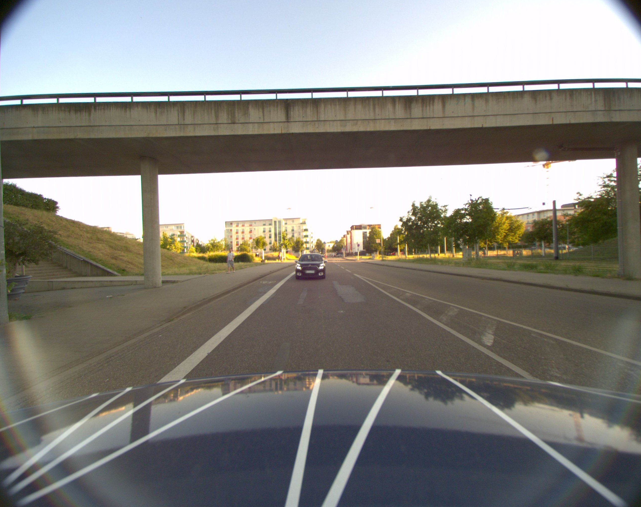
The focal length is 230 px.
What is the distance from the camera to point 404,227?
28.8m

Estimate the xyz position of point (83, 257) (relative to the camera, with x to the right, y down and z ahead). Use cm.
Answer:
(-1558, 27, 1511)

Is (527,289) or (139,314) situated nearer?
(139,314)

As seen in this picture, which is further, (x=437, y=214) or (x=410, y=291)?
(x=437, y=214)

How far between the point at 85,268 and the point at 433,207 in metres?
30.4

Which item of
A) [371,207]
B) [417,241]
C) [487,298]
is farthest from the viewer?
[371,207]

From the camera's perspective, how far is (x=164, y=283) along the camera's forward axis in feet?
37.3

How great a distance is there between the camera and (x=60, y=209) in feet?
68.6

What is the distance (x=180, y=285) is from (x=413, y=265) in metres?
19.9

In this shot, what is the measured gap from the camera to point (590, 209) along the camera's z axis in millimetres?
22208

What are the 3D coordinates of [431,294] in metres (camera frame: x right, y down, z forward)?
(4.12, 1.53, 8.49)

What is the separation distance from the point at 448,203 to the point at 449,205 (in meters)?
0.32

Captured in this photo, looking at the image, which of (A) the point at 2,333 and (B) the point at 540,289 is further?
(B) the point at 540,289

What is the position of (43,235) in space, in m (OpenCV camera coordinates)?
(-10.57, -0.66, 8.79)

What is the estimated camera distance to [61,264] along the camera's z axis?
14.4 metres

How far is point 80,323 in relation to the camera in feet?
17.9

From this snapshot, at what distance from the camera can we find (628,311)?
19.5ft

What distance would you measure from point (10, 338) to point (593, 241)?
130 ft

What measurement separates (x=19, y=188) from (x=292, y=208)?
27.0m

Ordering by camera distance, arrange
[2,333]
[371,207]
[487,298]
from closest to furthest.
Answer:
[2,333] → [487,298] → [371,207]

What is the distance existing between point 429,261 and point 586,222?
15403 millimetres

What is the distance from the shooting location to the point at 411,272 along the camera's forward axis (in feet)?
58.6

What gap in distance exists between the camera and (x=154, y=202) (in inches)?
387
